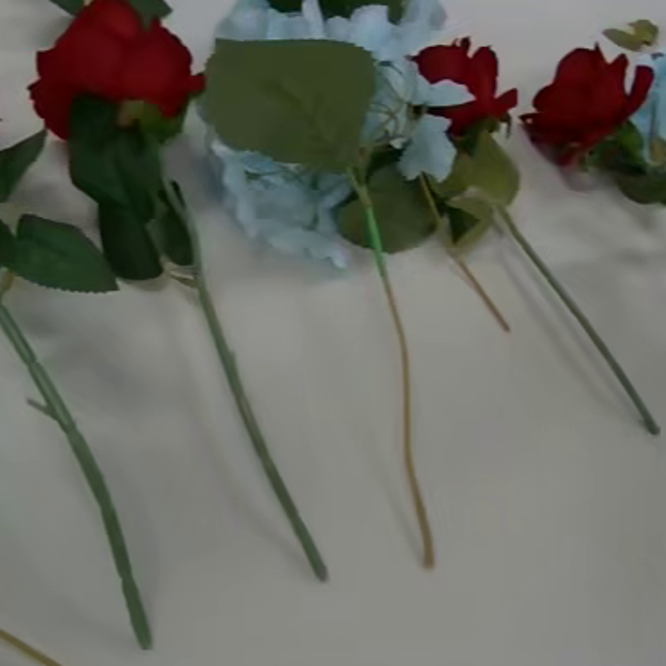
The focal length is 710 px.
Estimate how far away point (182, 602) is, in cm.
31.0
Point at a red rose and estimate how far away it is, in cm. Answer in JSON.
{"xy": [106, 47], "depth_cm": 34.5}
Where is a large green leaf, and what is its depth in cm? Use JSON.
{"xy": [295, 103], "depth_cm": 35.6}
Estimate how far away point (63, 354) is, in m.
0.342
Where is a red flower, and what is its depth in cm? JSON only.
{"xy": [481, 74], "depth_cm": 47.8}
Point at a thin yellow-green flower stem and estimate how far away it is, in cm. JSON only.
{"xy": [510, 227], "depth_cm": 50.4}
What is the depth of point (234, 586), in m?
0.322
